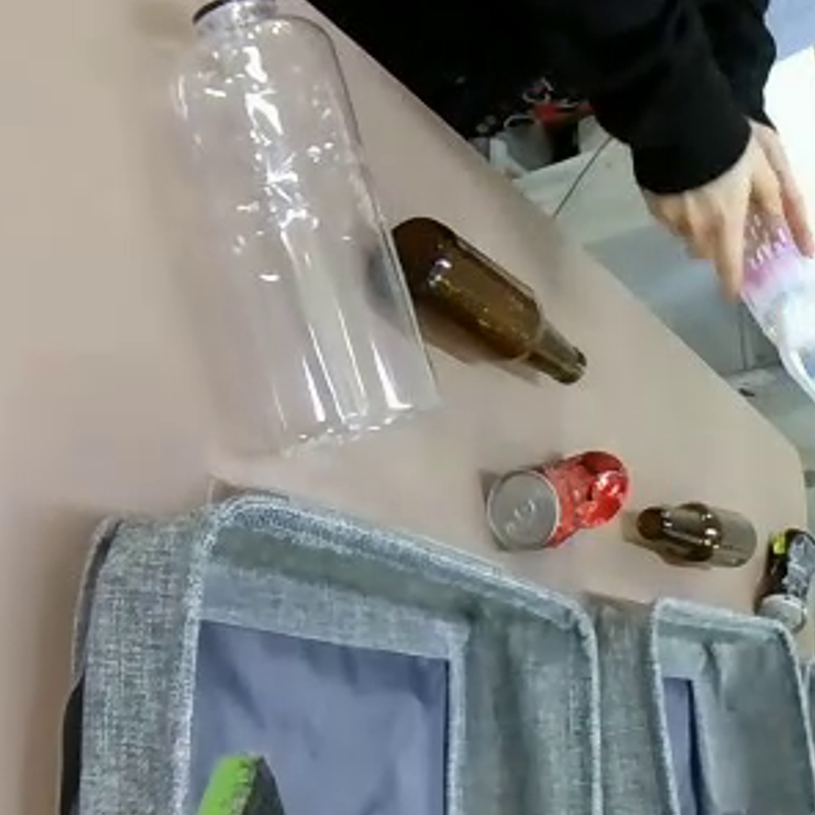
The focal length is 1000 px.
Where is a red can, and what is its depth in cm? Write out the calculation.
Pixel: (557, 499)
Endpoints: (549, 464), (569, 539)
Span in the image = √((569 − 549)² + (539 − 464)²) = 78 px
True span ≈ 4.8 cm
Depth = focal length × true span ÷ span in the image = 1000 × 4.8 ÷ 78 = 61.5 cm
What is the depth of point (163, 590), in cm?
33.4
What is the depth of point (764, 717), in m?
0.837
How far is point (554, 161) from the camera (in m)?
2.747
